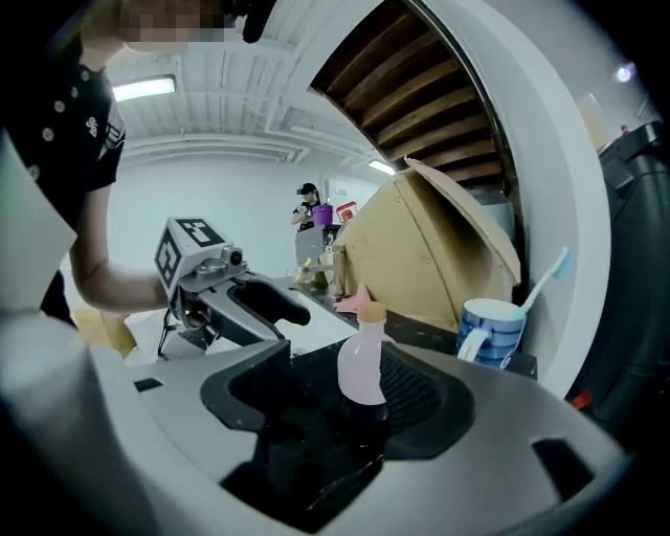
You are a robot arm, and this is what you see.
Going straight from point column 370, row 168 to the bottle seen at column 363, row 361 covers 4334 mm.
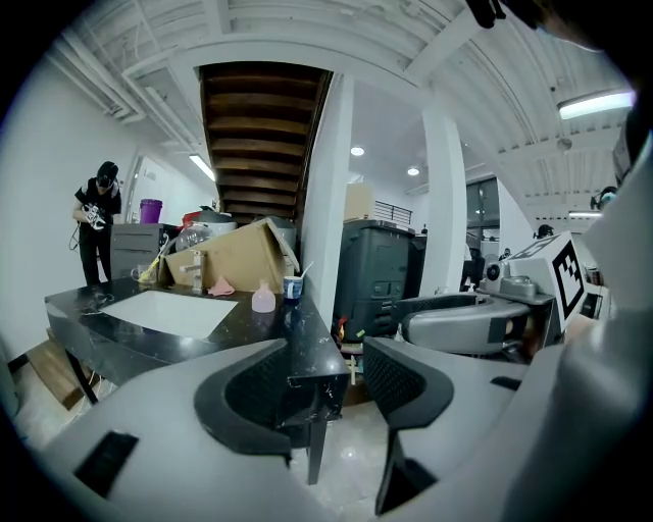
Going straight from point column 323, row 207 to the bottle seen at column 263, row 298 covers 827 mm.
